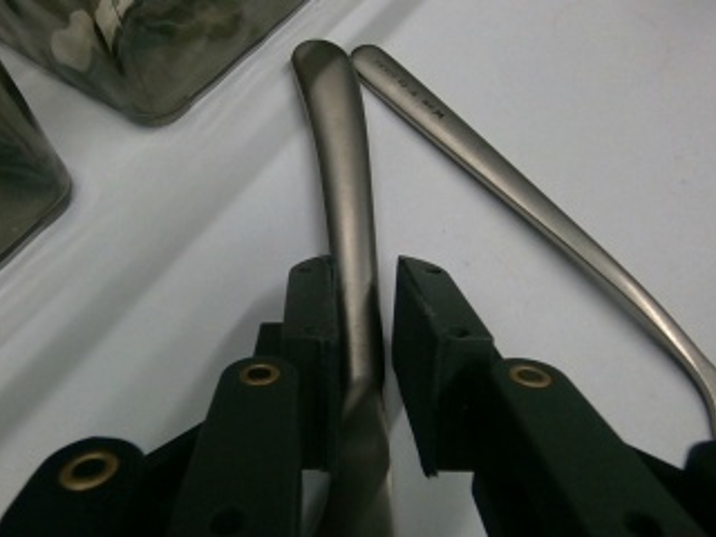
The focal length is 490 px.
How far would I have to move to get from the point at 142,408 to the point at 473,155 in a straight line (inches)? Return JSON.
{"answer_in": 4}
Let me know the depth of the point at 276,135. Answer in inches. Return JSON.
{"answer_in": 5}
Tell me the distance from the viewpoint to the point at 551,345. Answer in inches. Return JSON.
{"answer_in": 5}
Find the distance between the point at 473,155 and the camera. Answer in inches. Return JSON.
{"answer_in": 5}
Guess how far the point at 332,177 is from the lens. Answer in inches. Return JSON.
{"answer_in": 5}
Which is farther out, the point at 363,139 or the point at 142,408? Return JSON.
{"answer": "point at 363,139"}
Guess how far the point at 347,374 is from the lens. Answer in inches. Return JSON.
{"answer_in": 4}
